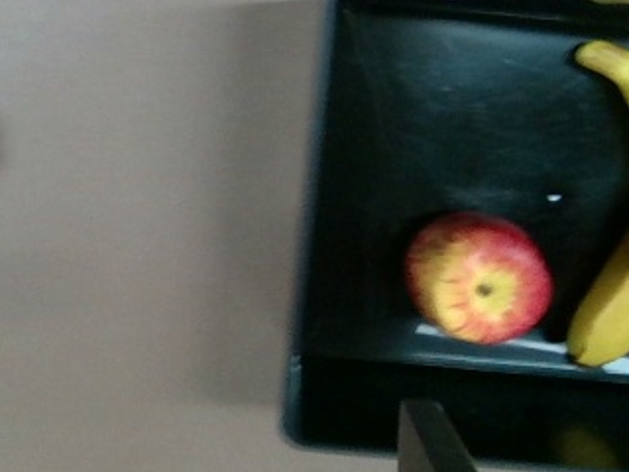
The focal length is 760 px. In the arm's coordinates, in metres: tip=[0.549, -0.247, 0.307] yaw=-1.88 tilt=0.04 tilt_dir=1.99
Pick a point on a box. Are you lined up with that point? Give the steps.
Box: at (451, 97)
Spot straight below the gripper: (222, 197)
Gap right in the image ≈ 0.137 m
Gap up in the image ≈ 0.060 m
Image right, in the arm's axes = (cos(yaw), sin(yaw)) = (cos(-1.88), sin(-1.88)) = (-0.304, -0.953)
Image up, in the arm's axes = (-sin(yaw), cos(yaw)) = (0.953, -0.304)
Move = gap right * image right + gap up * image up = 0.137 * (-0.304, -0.953) + 0.060 * (0.953, -0.304) = (0.016, -0.149) m
Goal = tip + move = (0.549, -0.247) + (0.016, -0.149) = (0.565, -0.396) m
Distance to move = sqrt(0.016^2 + (-0.149)^2) = 0.150 m
Lined up (within 0.02 m)? 0.150 >= 0.02, so no
